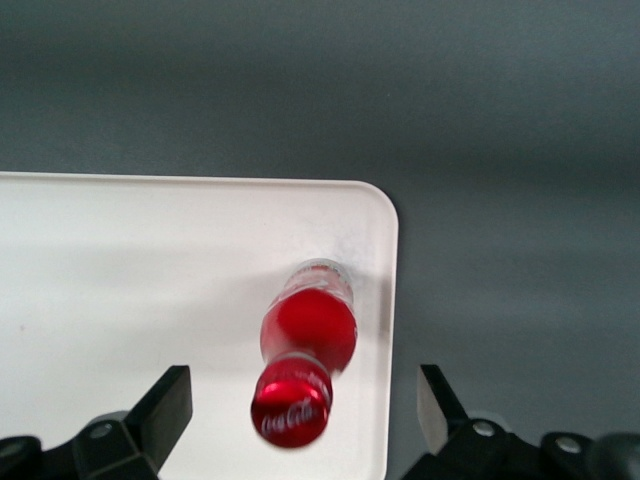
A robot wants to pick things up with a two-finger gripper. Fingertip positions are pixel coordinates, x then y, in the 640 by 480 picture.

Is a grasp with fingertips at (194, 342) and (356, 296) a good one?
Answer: No

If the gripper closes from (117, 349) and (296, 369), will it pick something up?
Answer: No

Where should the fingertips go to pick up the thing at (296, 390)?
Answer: [[236, 364], [356, 384]]

